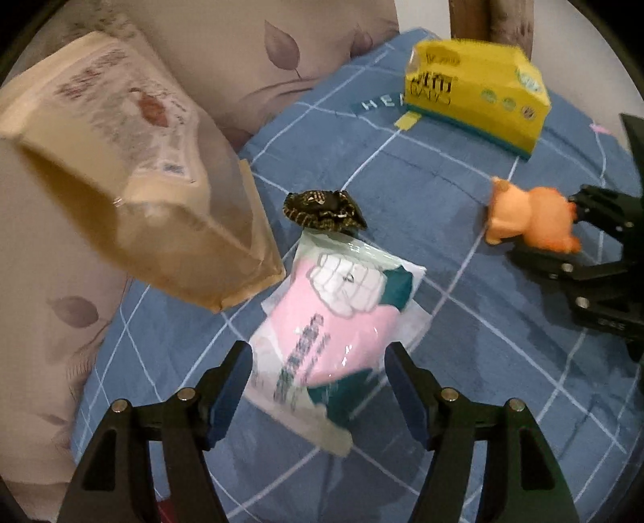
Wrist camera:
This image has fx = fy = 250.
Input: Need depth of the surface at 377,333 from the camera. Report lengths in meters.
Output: ~0.133m
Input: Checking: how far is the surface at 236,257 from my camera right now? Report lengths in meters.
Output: ~0.150m
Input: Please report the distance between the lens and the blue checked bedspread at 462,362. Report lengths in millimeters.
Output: ~139mm
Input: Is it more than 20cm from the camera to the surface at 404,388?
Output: No
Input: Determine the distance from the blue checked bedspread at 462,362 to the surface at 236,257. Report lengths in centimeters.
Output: ~16.5cm
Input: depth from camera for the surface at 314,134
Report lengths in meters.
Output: ~0.245m
